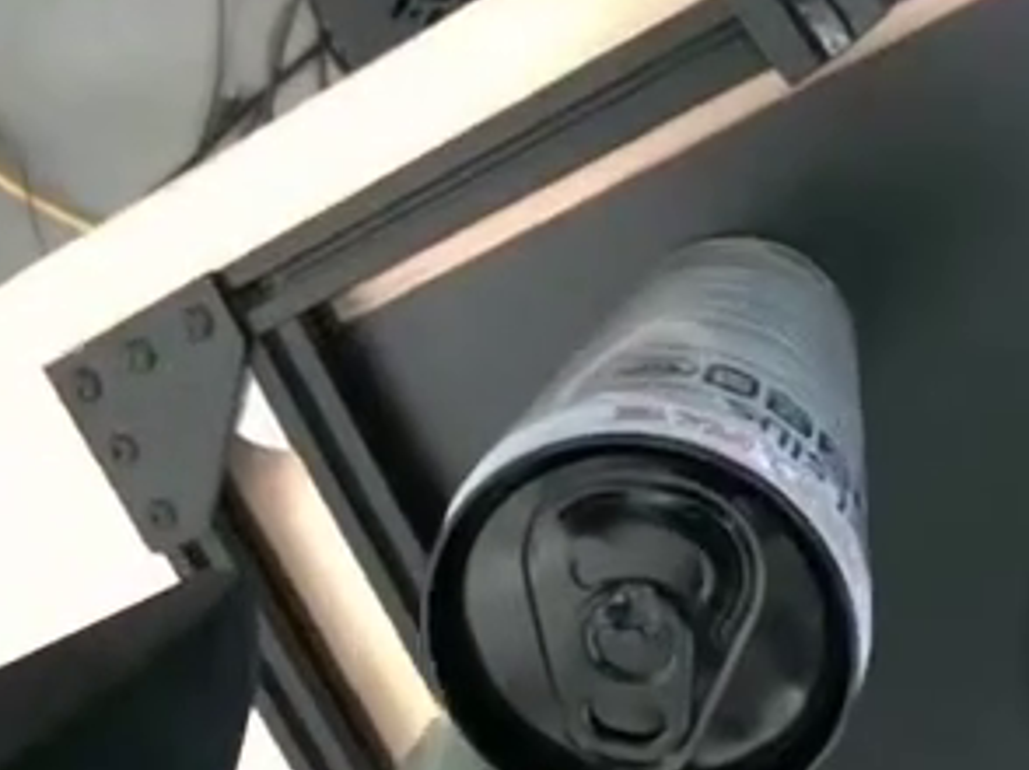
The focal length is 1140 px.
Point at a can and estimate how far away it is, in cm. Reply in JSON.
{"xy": [645, 593], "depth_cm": 13.9}
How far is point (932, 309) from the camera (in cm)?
27.0
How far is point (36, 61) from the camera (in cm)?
122.0
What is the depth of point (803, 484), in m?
0.14
